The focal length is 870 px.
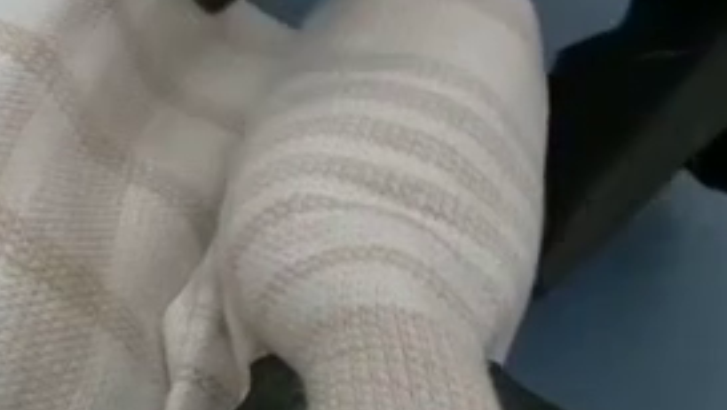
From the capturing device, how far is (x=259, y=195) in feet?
0.369

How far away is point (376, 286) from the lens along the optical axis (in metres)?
0.100

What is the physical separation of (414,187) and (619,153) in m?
0.053

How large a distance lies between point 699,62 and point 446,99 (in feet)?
0.178

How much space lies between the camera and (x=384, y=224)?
4.23 inches

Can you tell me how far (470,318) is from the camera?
0.353ft

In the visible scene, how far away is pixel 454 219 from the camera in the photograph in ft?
0.370

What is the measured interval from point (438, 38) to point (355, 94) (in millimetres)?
20

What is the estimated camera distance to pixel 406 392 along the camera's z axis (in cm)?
8.7

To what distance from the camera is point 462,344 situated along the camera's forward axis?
9.9cm

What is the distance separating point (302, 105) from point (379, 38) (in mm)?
19

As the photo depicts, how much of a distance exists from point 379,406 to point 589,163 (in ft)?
0.260

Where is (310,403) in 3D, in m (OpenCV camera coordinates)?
(-0.006, 0.021, 0.090)

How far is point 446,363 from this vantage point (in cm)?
9.3

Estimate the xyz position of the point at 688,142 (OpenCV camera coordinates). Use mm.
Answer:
(56, -11, 155)

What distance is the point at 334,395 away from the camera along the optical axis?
89mm

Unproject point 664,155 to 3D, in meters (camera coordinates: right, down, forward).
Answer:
(0.051, -0.008, 0.153)

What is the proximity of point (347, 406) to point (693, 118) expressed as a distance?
3.76 inches
